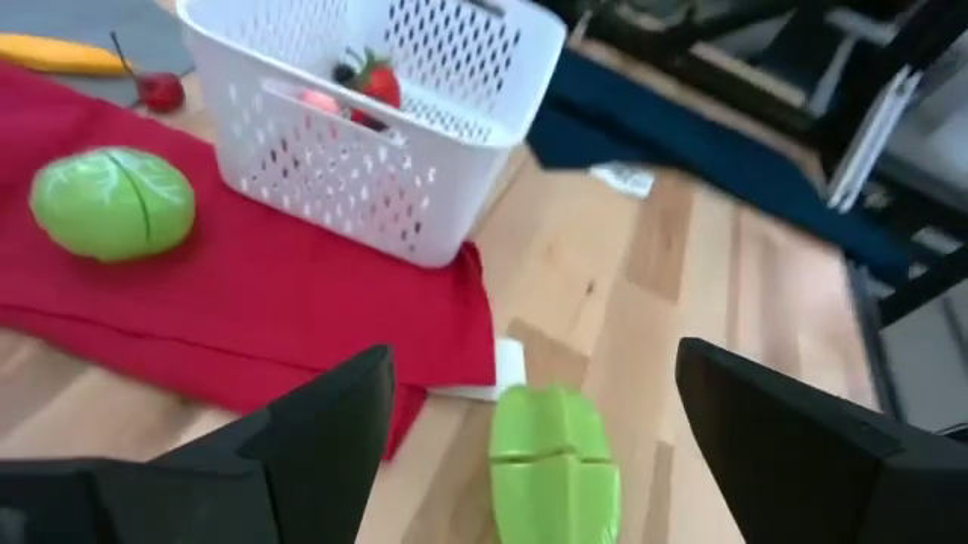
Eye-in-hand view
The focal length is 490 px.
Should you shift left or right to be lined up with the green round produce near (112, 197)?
Left.
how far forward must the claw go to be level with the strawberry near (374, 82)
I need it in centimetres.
23.7 cm.
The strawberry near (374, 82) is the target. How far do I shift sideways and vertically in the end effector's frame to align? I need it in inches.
3.3 in to the left, then 2.6 in up.
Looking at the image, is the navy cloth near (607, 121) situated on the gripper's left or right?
Right.
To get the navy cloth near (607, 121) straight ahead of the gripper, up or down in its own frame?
Up.
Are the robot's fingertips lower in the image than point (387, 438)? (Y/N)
N.
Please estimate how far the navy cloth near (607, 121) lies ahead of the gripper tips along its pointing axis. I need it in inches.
13.2 in.
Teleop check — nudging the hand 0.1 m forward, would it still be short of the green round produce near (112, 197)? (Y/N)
N.
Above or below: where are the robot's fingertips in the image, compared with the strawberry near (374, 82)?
Below.
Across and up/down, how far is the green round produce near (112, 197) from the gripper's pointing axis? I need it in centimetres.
15.1 cm to the left, then 2.2 cm up.
